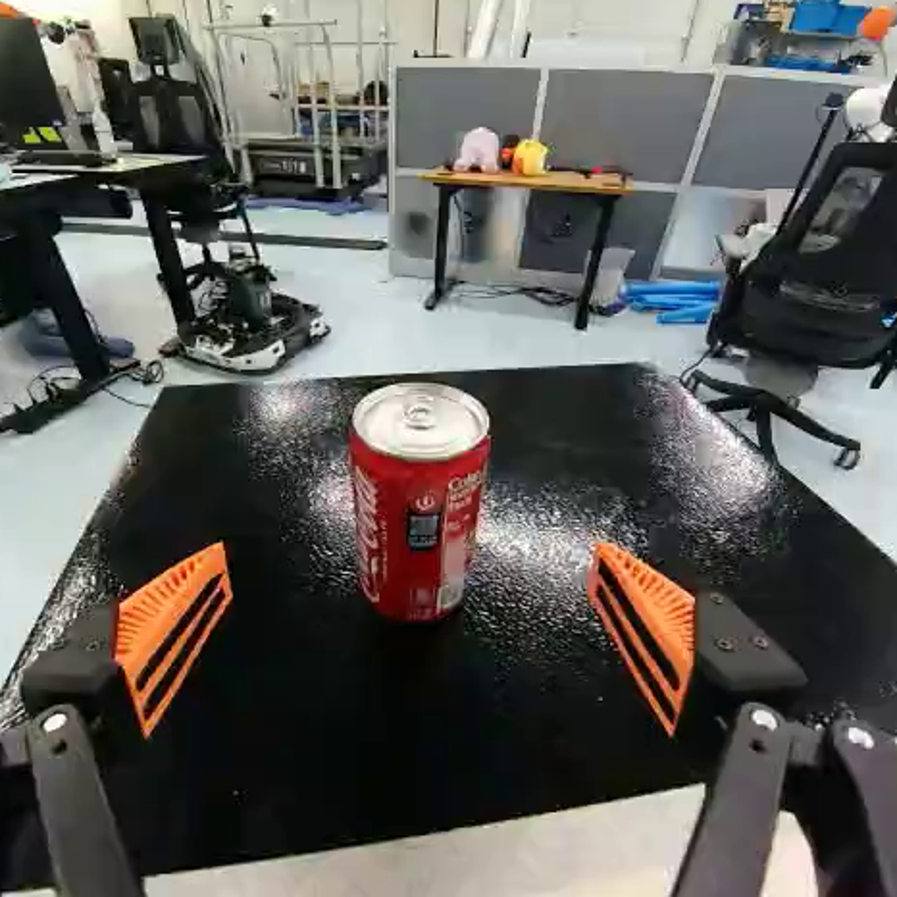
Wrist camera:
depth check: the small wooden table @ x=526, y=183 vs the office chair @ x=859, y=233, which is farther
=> the small wooden table
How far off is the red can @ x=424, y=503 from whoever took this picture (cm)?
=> ~18.2 cm
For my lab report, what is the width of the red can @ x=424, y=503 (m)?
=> ~0.053 m
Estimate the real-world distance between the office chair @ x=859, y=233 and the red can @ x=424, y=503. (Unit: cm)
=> ~173.1 cm
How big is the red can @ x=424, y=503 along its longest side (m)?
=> ~0.115 m
